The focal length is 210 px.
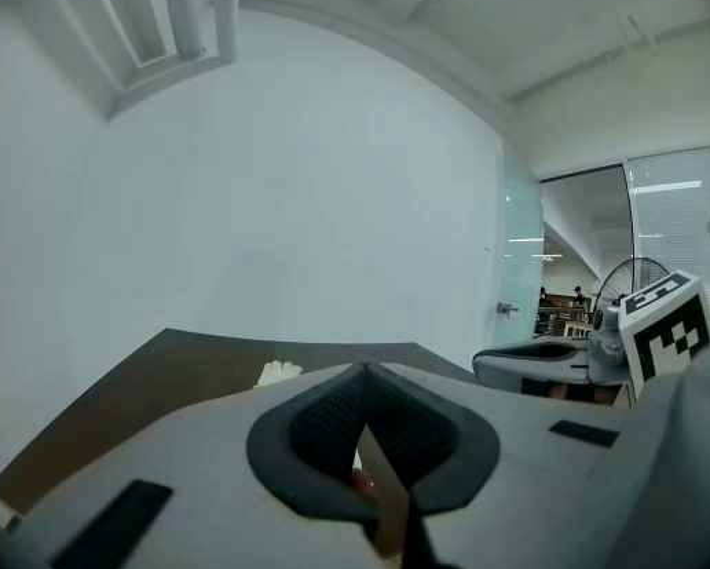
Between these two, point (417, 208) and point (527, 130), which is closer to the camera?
point (417, 208)

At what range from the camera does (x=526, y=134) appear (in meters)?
1.87

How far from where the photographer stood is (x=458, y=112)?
1.31 metres

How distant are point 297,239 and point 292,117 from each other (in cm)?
63.1

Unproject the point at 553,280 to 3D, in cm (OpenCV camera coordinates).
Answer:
(461.5, 0.6, 369.0)

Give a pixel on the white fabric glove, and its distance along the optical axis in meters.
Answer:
(280, 372), 0.628 meters

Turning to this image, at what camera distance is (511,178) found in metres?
1.59

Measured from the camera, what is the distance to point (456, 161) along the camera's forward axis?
51.50 inches

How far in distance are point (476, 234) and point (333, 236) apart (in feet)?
3.81

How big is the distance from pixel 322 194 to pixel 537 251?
2374 mm

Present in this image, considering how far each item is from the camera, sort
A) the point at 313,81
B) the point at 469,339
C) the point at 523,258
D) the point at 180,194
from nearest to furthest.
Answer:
the point at 180,194 → the point at 313,81 → the point at 469,339 → the point at 523,258

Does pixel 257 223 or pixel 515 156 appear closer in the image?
pixel 257 223

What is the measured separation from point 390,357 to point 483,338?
1.14 meters

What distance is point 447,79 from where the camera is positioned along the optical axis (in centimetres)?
151.2

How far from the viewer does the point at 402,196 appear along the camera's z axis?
1132 mm

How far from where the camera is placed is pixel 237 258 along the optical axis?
82.9 cm

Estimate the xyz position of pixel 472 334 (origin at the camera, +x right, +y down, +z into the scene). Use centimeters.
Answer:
(93.2, 41.1, 151.1)

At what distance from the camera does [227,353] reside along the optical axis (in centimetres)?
68.9
